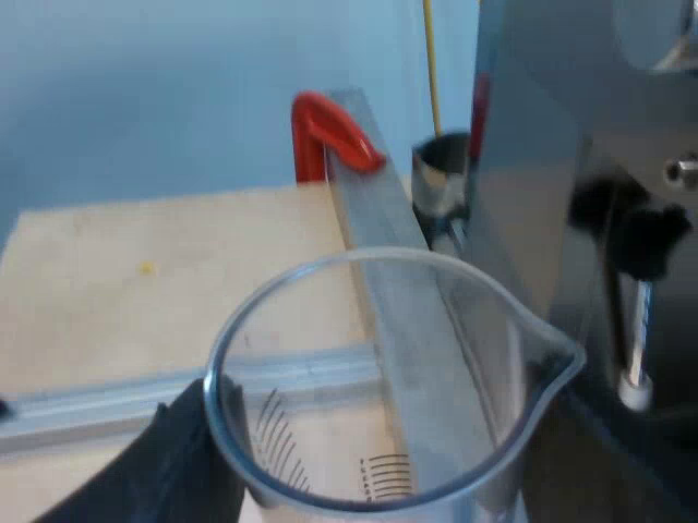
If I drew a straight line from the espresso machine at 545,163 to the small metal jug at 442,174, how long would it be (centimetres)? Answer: 18.6 centimeters
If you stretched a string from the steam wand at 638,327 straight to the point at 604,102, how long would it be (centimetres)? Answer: 10.0 centimeters
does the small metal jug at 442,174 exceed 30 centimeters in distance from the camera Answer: yes
